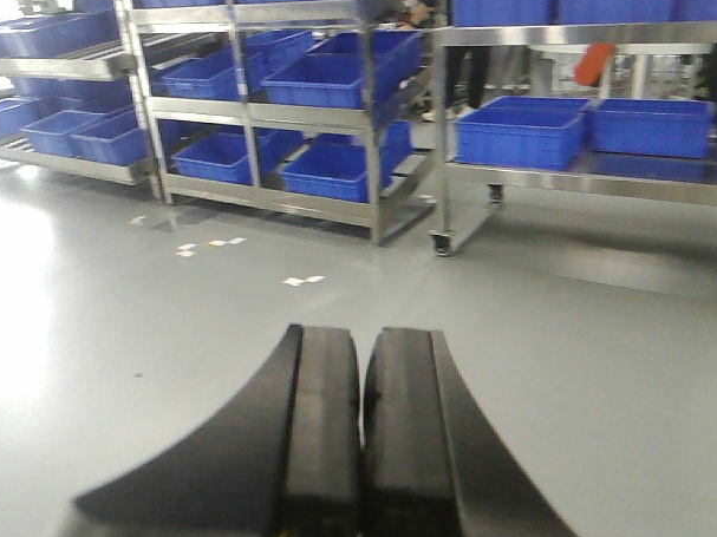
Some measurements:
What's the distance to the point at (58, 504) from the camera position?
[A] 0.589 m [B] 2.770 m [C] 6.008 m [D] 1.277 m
[D] 1.277 m
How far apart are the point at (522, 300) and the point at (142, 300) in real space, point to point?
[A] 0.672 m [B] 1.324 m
[B] 1.324 m
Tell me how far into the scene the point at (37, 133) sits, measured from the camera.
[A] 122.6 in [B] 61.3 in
[A] 122.6 in
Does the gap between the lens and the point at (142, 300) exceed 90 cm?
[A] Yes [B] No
[A] Yes
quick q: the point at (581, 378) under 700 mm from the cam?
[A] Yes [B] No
[B] No
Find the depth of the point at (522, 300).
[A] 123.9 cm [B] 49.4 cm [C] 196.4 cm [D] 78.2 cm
[C] 196.4 cm
